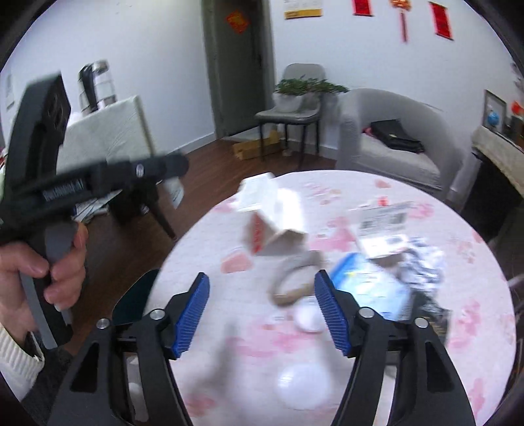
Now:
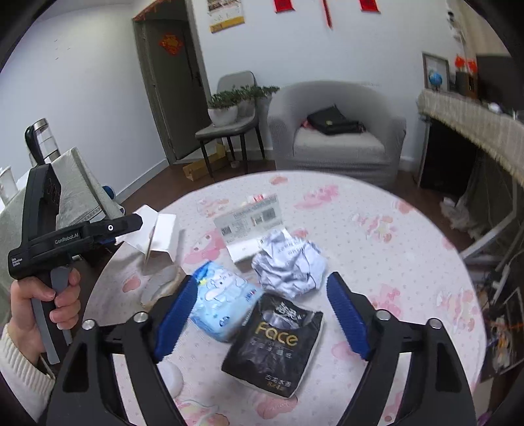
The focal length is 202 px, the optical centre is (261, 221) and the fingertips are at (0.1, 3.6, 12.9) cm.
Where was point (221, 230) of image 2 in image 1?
[364, 222]
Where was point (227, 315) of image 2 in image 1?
[385, 310]
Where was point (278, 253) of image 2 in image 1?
[426, 256]
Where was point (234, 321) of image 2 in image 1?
[393, 316]
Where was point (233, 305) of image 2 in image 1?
[387, 300]
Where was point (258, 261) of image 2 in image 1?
[409, 260]
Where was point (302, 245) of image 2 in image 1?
[442, 254]
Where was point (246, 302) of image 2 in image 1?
[398, 299]
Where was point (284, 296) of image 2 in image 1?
[424, 296]
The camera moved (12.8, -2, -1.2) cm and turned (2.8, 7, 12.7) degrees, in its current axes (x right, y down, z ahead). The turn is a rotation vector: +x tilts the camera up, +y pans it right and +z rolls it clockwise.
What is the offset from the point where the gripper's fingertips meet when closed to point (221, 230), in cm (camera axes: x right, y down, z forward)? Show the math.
Match in image 1: (364, 222)
Lens distortion: too large to triangulate
Depth ~ 22.2 cm
Right of the camera = (x - centre x) * depth / focal length = (221 - 261) * 22.2 / 202 = -4.4 cm
Down from the camera = (y - centre y) * depth / focal length = (230 - 221) * 22.2 / 202 = 1.0 cm
From the fingertips = (right, down, depth) - fingertips = (-4.4, 1.0, 22.2) - (0.1, 3.6, 12.9) = (-4.5, -2.6, 9.3) cm
Is that point where the fingertips would close? no
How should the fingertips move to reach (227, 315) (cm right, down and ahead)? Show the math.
Match in image 1: (385, 310)
Lens distortion: too large to triangulate
Depth ~ 15.1 cm
Right of the camera ~ -2.8 cm
Down from the camera ~ 7.8 cm
From the fingertips = (right, down, depth) - fingertips = (-2.8, 7.8, 15.1) - (0.1, 3.6, 12.9) = (-2.9, 4.2, 2.2) cm
Is that point where the fingertips would close? no
